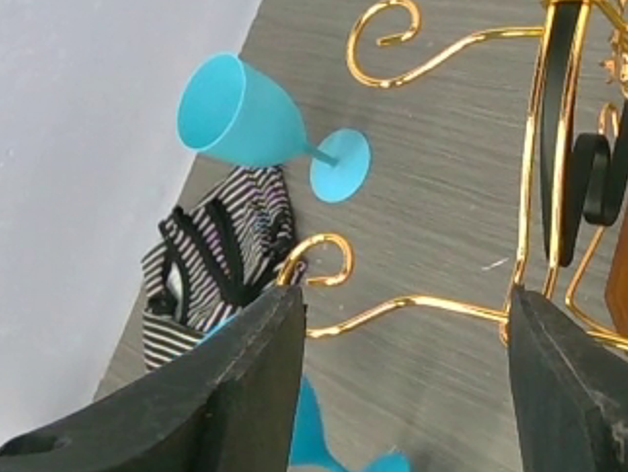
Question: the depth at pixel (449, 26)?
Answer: about 697 mm

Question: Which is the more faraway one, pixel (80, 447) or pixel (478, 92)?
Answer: pixel (478, 92)

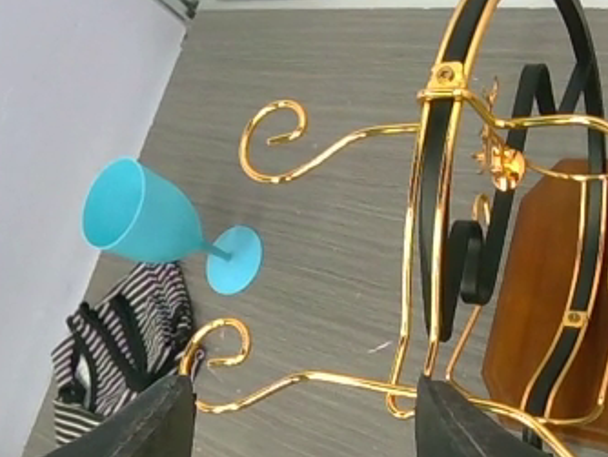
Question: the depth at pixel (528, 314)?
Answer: about 533 mm

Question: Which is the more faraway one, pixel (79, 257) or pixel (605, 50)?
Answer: pixel (79, 257)

